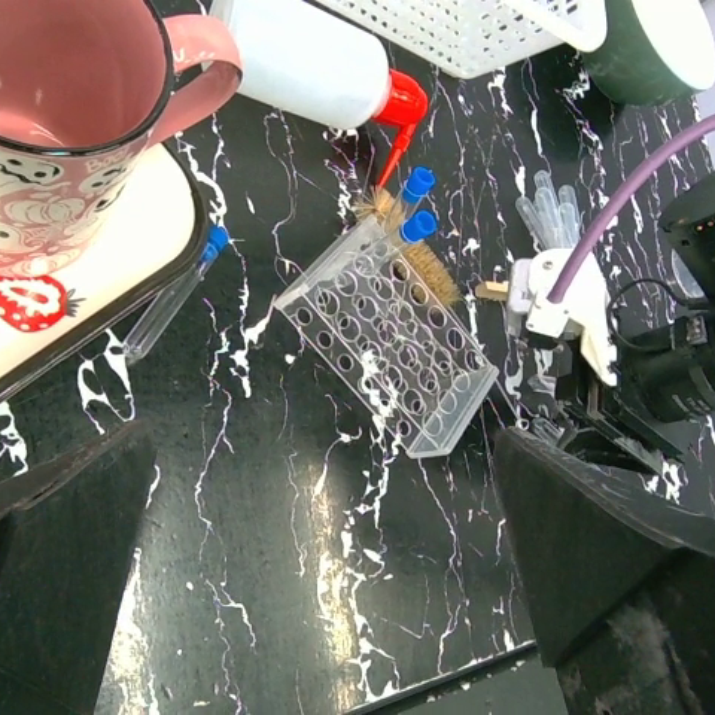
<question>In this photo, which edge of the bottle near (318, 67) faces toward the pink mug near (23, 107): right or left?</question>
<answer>left</answer>
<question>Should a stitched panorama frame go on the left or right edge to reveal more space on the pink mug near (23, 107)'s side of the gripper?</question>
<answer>left</answer>
